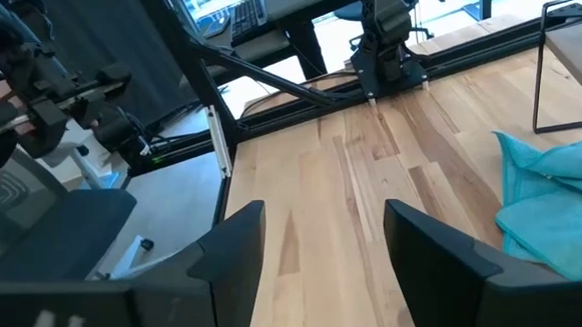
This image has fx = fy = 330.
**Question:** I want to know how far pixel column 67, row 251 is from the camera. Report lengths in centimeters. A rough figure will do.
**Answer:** 126 centimeters.

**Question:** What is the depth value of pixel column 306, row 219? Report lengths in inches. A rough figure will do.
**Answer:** 20 inches.

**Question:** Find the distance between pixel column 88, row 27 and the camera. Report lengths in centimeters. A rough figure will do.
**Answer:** 275 centimeters.

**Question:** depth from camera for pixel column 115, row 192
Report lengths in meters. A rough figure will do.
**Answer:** 1.45 meters.

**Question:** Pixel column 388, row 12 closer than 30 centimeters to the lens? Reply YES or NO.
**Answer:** NO.

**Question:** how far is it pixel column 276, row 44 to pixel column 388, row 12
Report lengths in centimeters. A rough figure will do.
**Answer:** 50 centimeters.

